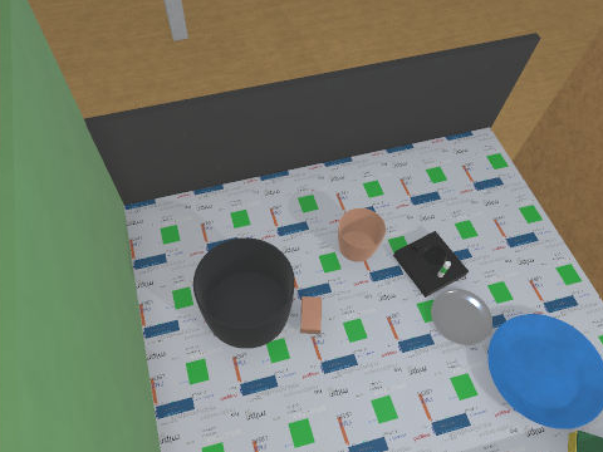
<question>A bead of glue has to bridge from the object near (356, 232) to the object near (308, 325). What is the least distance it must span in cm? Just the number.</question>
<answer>12.6</answer>
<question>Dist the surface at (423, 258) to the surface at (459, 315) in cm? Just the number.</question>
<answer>15.2</answer>
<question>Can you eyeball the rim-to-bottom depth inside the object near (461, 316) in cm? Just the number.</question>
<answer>0.7</answer>
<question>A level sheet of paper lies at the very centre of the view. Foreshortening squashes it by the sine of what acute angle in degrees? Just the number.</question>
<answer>57</answer>
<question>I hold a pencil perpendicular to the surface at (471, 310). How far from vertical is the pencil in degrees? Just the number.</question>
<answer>1</answer>
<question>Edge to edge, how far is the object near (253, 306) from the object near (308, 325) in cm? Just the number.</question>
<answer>2.4</answer>
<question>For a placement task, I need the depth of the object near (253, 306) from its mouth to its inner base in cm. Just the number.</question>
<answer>13.5</answer>
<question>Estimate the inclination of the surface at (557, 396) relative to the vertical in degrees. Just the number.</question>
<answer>90</answer>
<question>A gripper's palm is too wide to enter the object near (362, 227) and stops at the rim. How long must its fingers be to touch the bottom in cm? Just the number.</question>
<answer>8.0</answer>
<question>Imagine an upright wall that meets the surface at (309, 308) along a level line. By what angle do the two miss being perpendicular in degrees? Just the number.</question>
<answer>0</answer>
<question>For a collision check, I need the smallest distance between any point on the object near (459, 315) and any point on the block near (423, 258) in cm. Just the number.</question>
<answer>1.1</answer>
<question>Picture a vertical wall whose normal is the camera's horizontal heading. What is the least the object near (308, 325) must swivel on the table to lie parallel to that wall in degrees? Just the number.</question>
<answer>89</answer>
